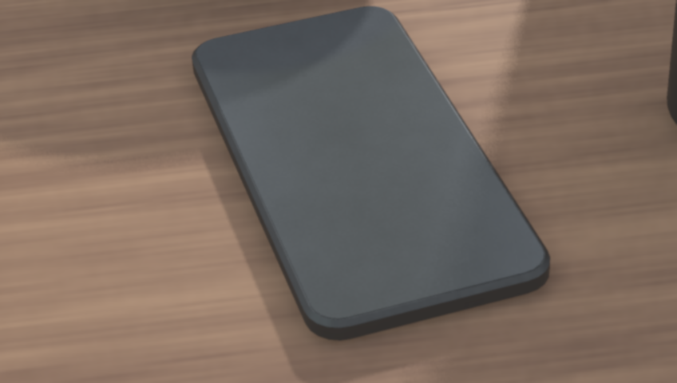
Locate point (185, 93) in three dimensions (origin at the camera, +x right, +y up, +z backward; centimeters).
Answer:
(-5.2, 3.3, -56.9)

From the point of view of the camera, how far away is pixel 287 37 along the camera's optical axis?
0.577 metres

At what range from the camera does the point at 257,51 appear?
57.2 centimetres

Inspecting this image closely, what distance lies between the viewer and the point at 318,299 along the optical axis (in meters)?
0.473

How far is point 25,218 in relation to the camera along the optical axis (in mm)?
521

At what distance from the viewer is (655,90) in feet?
1.829

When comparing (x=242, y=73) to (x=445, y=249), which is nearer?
(x=445, y=249)

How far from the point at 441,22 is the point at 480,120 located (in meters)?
0.060

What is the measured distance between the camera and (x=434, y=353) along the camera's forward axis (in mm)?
466

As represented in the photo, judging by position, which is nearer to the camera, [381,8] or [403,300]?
[403,300]

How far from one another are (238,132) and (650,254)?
0.137m

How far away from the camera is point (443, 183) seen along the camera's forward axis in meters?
0.511

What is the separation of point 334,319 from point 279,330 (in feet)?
0.062

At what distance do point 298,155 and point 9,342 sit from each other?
0.359 ft

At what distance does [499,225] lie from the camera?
19.47 inches

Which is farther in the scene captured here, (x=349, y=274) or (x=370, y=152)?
(x=370, y=152)

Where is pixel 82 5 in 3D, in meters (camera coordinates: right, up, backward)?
(-0.094, 0.068, -0.615)
